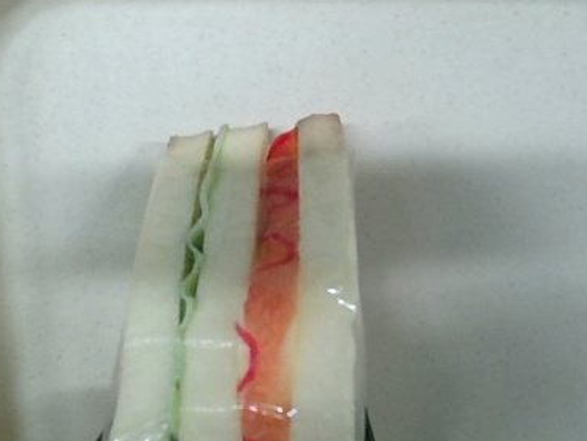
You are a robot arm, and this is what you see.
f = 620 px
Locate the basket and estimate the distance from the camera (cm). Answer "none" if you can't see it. none
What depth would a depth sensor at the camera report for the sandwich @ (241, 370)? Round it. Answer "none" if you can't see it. 12 cm
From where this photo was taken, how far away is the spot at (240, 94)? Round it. 17 cm
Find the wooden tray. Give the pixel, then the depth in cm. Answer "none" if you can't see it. none
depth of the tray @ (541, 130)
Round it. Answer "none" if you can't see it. 18 cm
